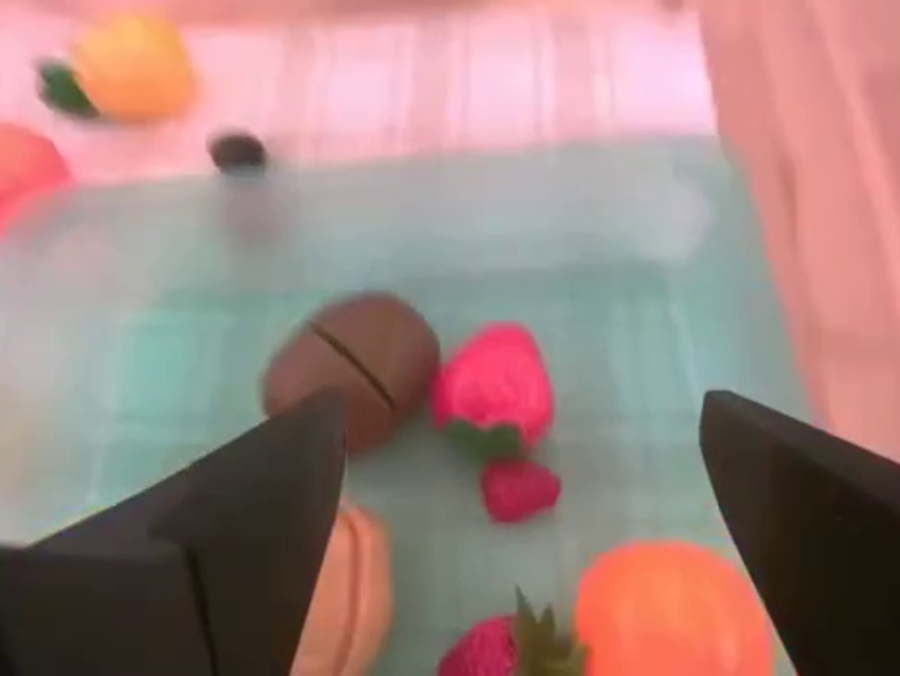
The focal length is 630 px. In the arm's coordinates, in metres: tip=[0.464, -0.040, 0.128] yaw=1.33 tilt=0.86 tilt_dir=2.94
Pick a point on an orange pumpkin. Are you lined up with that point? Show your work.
Orange pumpkin: at (673, 619)
Where the gripper would land if lowered vertically: (502, 555)
Offset right in the picture ≈ 0.044 m
Offset up in the picture ≈ -0.024 m
Picture right, in the arm's axes = (cos(yaw), sin(yaw)) = (cos(1.33), sin(1.33)) = (0.238, 0.971)
Picture up, in the arm's axes = (-sin(yaw), cos(yaw)) = (-0.971, 0.238)
Move = offset right × picture right + offset up × picture up = 0.044 × (0.238, 0.971) + (-0.024) × (-0.971, 0.238) = (0.034, 0.037) m
Goal = tip + move = (0.464, -0.040) + (0.034, 0.037) = (0.498, -0.003) m
Length of the move = √(0.034² + 0.037²) = 0.050 m
Lined up (within 0.02 m)? 0.050 ≥ 0.02, so no
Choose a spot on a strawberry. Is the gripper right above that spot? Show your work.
Strawberry: at (491, 387)
Where the gripper would land if lowered vertically: (502, 555)
Offset right in the picture ≈ -0.003 m
Offset up in the picture ≈ 0.045 m
Picture right, in the arm's axes = (cos(yaw), sin(yaw)) = (cos(1.33), sin(1.33)) = (0.238, 0.971)
Picture up, in the arm's axes = (-sin(yaw), cos(yaw)) = (-0.971, 0.238)
Move = offset right × picture right + offset up × picture up = -0.003 × (0.238, 0.971) + 0.045 × (-0.971, 0.238) = (-0.044, 0.008) m
Goal = tip + move = (0.464, -0.040) + (-0.044, 0.008) = (0.420, -0.032) m
Length of the move = √((-0.044)² + 0.008²) = 0.045 m
Lined up (within 0.02 m)? 0.045 ≥ 0.02, so no
